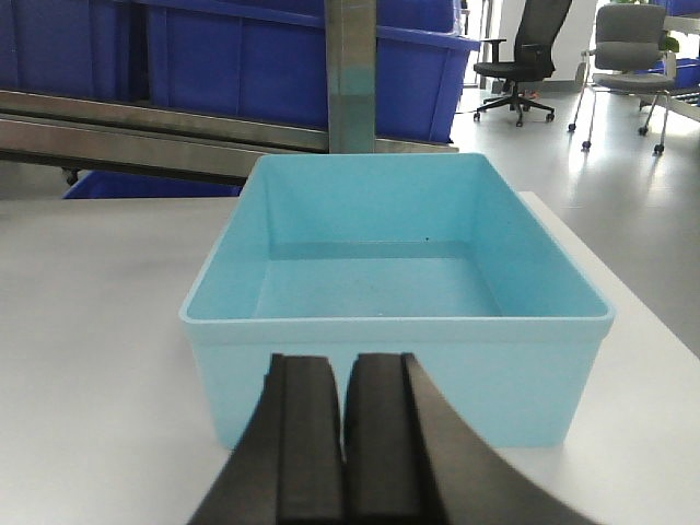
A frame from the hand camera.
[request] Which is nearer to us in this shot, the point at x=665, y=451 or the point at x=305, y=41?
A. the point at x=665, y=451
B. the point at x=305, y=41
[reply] A. the point at x=665, y=451
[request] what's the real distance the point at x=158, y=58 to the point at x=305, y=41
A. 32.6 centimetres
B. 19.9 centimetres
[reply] B. 19.9 centimetres
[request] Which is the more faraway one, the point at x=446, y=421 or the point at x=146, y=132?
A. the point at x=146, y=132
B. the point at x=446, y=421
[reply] A. the point at x=146, y=132
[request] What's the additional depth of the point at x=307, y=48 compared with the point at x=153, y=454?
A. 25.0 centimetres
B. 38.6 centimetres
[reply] B. 38.6 centimetres
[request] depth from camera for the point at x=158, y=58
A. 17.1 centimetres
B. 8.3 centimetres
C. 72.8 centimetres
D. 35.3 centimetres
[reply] C. 72.8 centimetres
